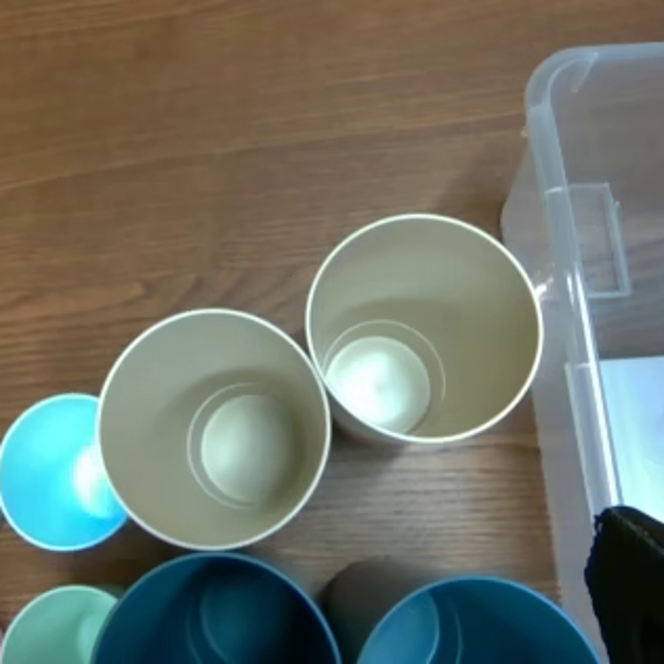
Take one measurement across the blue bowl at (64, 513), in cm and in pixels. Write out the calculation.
Physical size ≈ 7.6 cm
Edge pixels: (37, 404), (72, 549)
Size in the image = √((72 − 37)² + (549 − 404)²) = 149 px
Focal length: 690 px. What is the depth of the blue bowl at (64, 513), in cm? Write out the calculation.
Distance from the camera = focal length × physical size / size in the image = 690 × 7.6 / 149 = 35.2 cm
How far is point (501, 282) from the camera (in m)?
0.285
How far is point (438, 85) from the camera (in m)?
0.482
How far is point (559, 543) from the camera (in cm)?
38.8
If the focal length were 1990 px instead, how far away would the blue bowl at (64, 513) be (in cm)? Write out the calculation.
Distance from the camera = focal length × physical size / size in the image = 1990 × 7.6 / 149 = 101.5 cm
